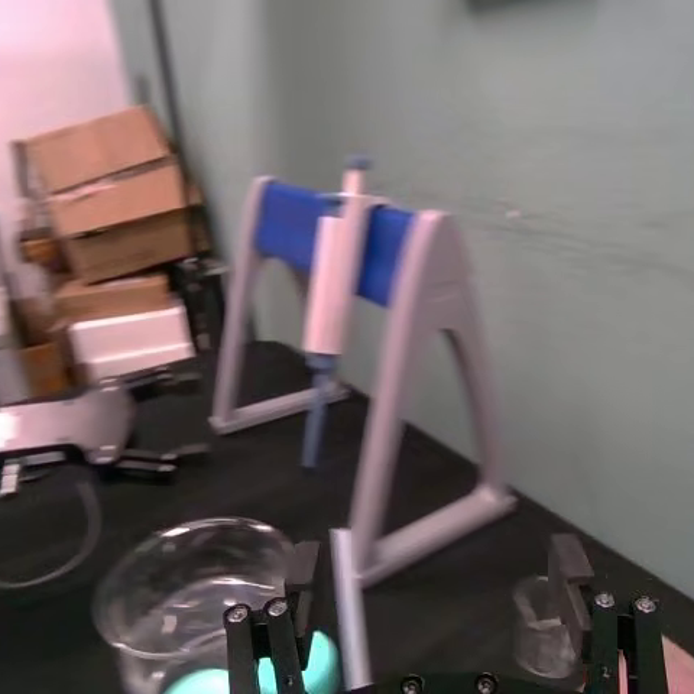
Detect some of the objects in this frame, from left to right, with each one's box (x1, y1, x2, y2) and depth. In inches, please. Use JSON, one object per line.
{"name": "cardboard box", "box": [13, 299, 74, 396], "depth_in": 79.8}
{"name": "cardboard box", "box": [22, 107, 201, 283], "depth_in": 64.0}
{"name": "cardboard box", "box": [55, 275, 174, 322], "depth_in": 64.4}
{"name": "white box", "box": [69, 304, 192, 364], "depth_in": 65.3}
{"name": "clear glass beaker", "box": [93, 518, 292, 694], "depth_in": 12.6}
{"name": "pipette stand", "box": [211, 179, 515, 690], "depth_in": 14.7}
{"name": "white pipette", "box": [302, 158, 374, 470], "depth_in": 16.2}
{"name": "clear glass beaker", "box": [513, 575, 577, 680], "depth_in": 13.9}

